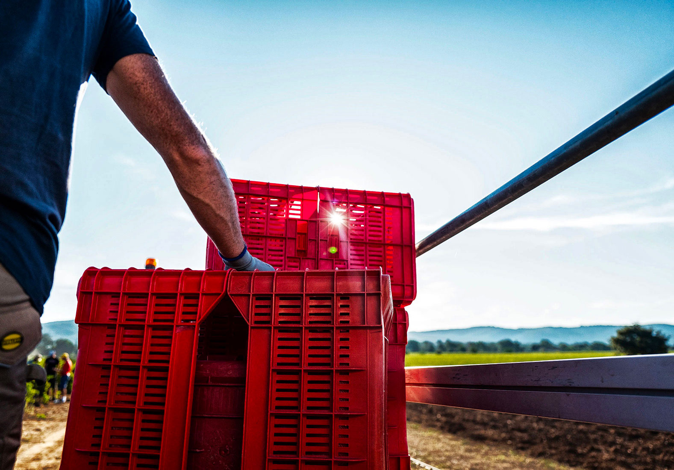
**distance from camera to the white work glove @ (246, 262)?**
113.3 cm

